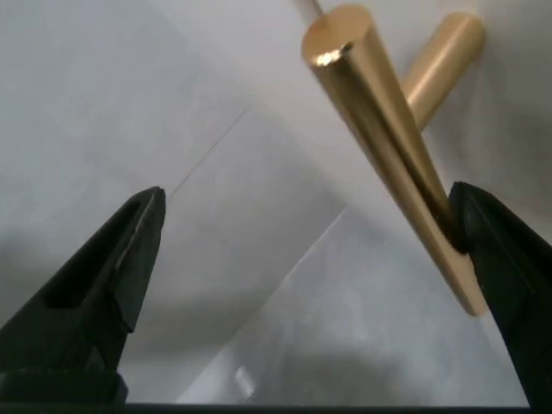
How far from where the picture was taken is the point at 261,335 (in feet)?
2.91

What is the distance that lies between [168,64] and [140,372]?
613mm

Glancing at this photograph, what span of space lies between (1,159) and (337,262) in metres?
0.65

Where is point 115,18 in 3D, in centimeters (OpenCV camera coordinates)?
(-19.8, -23.2, 46.1)

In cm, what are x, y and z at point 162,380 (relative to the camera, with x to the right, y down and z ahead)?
(-24.9, 38.2, 82.7)

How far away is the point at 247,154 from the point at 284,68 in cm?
32.7

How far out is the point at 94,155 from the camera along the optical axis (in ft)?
1.74

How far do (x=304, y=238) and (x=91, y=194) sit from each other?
17.23 inches

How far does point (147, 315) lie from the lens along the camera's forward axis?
2.337 ft

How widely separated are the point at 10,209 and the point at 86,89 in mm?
198

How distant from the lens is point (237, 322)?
2.803 ft

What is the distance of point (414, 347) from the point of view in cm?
68.4

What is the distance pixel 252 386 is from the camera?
0.85 metres

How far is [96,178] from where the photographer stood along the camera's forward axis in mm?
548

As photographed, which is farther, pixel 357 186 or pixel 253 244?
pixel 253 244

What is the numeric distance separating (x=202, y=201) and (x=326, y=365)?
42.8 cm

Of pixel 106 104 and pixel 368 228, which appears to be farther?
pixel 368 228

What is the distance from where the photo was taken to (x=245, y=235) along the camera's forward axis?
0.73m

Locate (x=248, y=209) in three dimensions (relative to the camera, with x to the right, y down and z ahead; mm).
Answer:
(-50, 5, 705)

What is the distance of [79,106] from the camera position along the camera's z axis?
493 mm

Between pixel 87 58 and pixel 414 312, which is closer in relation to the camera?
pixel 87 58
